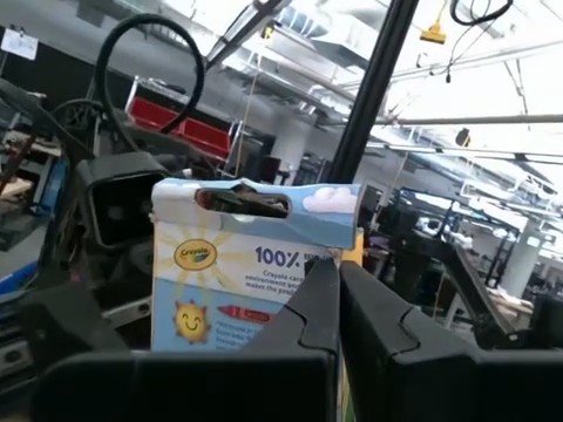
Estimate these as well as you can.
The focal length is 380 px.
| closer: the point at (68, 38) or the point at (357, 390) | the point at (357, 390) |
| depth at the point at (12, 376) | 0.19 meters |
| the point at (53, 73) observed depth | 3.79 meters |
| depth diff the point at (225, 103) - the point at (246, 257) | 4.56 meters |
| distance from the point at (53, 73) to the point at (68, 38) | 0.62 meters |
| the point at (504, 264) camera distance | 4.45 meters |
